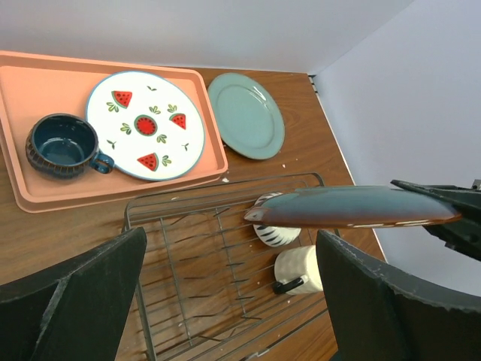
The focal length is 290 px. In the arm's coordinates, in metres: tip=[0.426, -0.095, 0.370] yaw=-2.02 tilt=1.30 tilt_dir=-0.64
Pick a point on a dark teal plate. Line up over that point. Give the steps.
Dark teal plate: at (353, 207)
Going straight down, the gripper lands at: (98, 279)
Offset right in the picture ~ 0.124 m
Offset up in the picture ~ 0.038 m
Picture right, in the arm's axes = (cos(yaw), sin(yaw)) = (cos(-2.02), sin(-2.02)) = (-0.434, -0.901)
Picture up, in the arm's axes = (-sin(yaw), cos(yaw)) = (0.901, -0.434)
Move = offset right * picture right + offset up * picture up = 0.124 * (-0.434, -0.901) + 0.038 * (0.901, -0.434) = (-0.020, -0.128) m
Goal = tip + move = (0.426, -0.095) + (-0.020, -0.128) = (0.406, -0.223) m
Distance to move = sqrt((-0.020)**2 + (-0.128)**2) = 0.130 m
Lined up before the move (within 0.02 m)? 0.130 >= 0.02, so no
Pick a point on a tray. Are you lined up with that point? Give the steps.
Tray: at (45, 81)
Going straight down, the gripper lands at: (98, 279)
Offset right in the picture ~ -0.128 m
Offset up in the picture ~ 0.276 m
Picture right, in the arm's axes = (cos(yaw), sin(yaw)) = (cos(-2.02), sin(-2.02)) = (-0.434, -0.901)
Picture up, in the arm's axes = (-sin(yaw), cos(yaw)) = (0.901, -0.434)
Move = offset right * picture right + offset up * picture up = -0.128 * (-0.434, -0.901) + 0.276 * (0.901, -0.434) = (0.304, -0.004) m
Goal = tip + move = (0.426, -0.095) + (0.304, -0.004) = (0.730, -0.099) m
Distance to move = sqrt(0.304**2 + (-0.004)**2) = 0.304 m
Lined up (within 0.02 m)? 0.304 >= 0.02, so no
